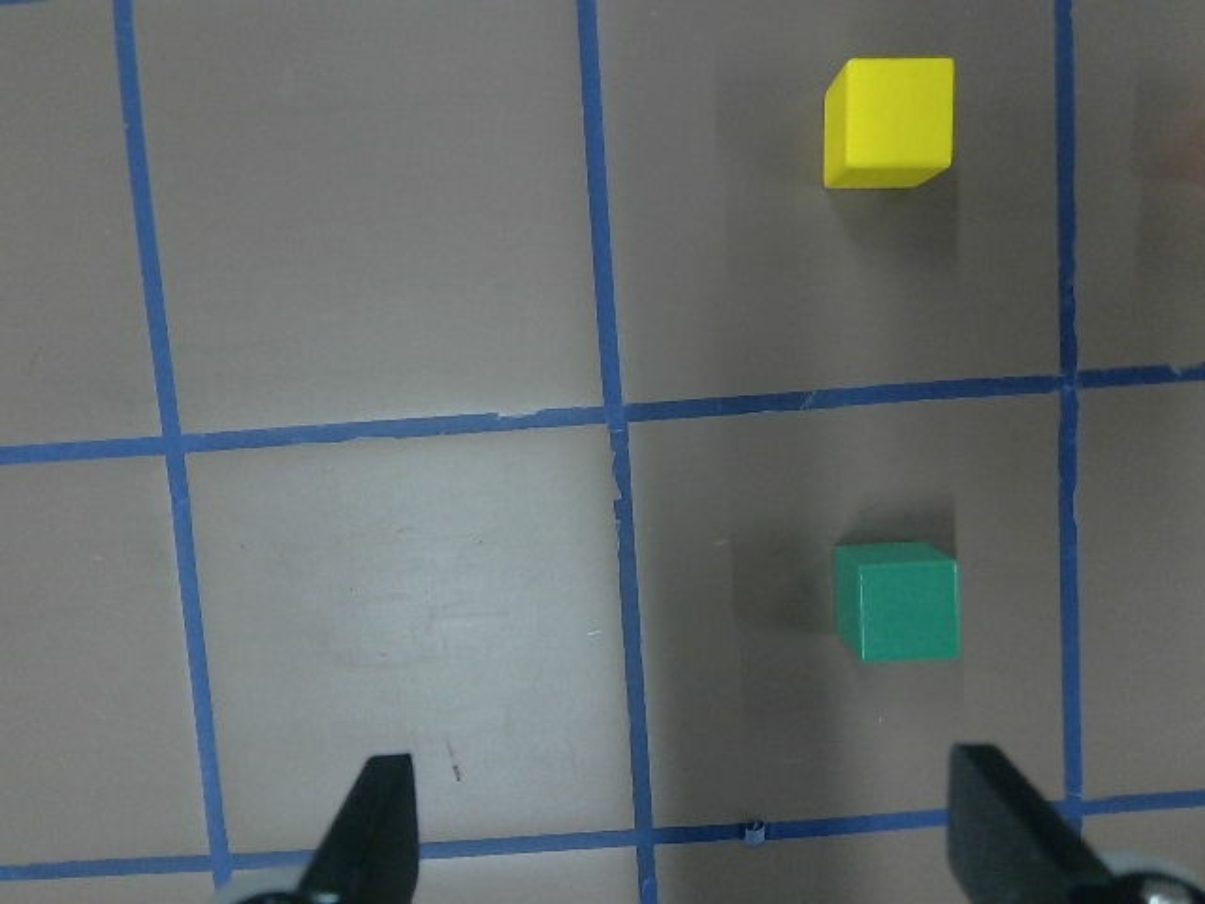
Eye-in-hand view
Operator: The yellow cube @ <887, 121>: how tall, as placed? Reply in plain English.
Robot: Its top is 4.9 cm up.
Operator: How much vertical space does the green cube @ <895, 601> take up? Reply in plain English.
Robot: It stands 5.2 cm high.
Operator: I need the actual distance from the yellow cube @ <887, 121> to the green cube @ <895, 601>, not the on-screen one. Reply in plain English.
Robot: Looks like 22.7 cm.
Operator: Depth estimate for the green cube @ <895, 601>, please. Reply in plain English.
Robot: 42.5 cm or so.
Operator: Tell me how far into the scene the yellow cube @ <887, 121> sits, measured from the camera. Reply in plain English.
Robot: Approximately 40.5 cm.
